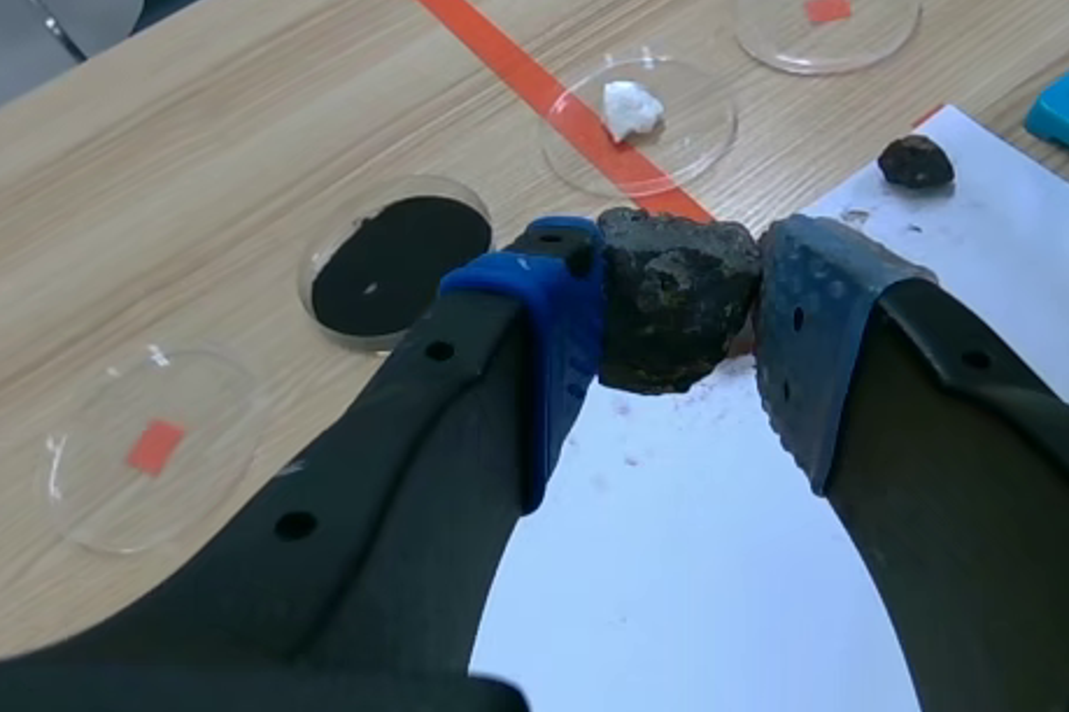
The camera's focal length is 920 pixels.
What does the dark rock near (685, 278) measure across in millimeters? 23 millimetres
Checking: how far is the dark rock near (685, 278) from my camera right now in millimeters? 142 millimetres
